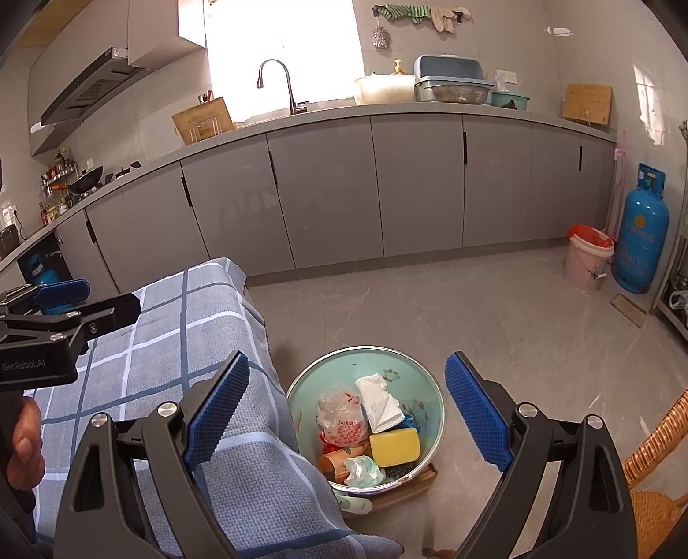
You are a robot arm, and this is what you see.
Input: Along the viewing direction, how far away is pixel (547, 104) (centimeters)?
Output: 125.5 centimeters.
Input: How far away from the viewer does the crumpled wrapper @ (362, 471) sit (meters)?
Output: 0.301 meters.
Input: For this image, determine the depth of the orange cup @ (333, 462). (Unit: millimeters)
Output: 331 millimeters.
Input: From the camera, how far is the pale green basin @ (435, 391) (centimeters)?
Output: 33.1 centimeters.
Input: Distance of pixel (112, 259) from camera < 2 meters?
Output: Yes.
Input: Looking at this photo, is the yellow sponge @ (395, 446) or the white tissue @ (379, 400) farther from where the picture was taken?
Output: The white tissue.
